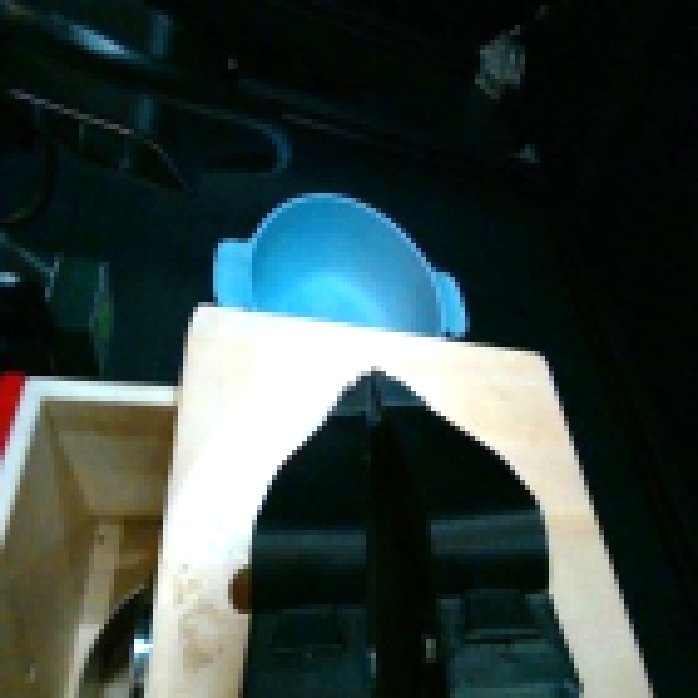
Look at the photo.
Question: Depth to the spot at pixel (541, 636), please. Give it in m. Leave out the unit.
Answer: 0.068

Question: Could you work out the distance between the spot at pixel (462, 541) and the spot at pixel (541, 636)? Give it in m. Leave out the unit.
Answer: 0.016

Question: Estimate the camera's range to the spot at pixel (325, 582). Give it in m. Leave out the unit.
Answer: 0.071

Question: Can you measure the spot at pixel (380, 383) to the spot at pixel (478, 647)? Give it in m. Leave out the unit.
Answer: 0.069

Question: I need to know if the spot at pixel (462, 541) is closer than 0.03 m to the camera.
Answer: no

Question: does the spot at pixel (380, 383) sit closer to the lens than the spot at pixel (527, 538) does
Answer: no

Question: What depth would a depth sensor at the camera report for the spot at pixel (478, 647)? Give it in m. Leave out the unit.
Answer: 0.068

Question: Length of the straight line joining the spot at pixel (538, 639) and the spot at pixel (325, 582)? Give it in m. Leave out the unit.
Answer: 0.035

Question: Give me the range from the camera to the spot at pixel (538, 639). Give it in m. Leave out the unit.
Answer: 0.068

